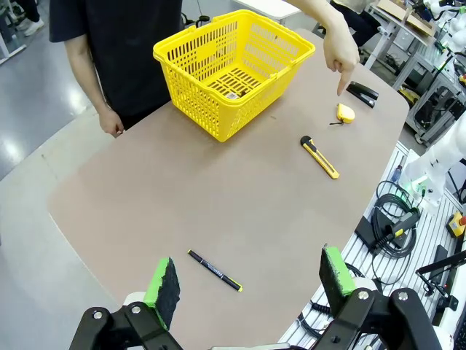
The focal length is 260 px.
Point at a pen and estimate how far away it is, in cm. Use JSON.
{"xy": [211, 267], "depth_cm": 50.8}
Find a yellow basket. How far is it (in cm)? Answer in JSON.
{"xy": [227, 67], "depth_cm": 77.9}
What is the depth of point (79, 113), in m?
1.76
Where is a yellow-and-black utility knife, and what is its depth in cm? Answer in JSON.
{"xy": [306, 141], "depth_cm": 68.9}
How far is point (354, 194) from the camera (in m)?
0.65
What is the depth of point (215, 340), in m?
0.45
